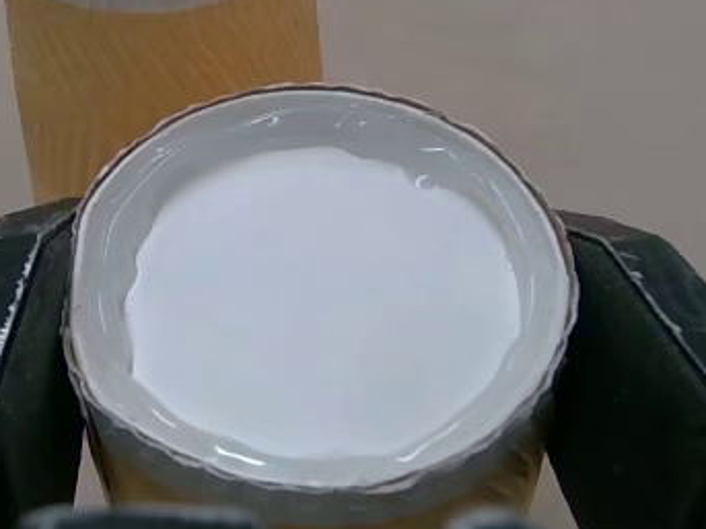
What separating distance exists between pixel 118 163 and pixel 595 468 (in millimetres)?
54

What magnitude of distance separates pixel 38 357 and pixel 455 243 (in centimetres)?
4.1

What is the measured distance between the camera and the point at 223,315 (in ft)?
0.252

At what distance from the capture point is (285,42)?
0.133m

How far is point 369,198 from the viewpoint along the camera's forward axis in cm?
8.5

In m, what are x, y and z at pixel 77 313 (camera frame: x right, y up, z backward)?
(-0.025, -0.005, -0.073)

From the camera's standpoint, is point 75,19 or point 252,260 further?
point 75,19

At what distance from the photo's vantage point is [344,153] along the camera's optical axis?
0.088 metres

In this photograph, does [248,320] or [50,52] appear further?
[50,52]

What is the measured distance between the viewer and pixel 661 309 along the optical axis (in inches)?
2.84

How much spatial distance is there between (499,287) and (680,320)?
1.5 cm

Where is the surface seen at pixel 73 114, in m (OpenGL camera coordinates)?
(-0.046, 0.024, -0.127)

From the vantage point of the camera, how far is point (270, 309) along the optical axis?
78 mm

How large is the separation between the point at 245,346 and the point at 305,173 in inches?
0.83

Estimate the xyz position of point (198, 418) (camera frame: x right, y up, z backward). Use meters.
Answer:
(-0.013, -0.013, -0.071)

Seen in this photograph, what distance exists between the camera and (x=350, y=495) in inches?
2.66

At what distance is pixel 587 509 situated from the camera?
8.2 cm

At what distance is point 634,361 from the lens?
0.240ft

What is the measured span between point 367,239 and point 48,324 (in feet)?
0.105

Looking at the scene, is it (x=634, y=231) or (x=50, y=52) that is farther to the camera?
(x=50, y=52)
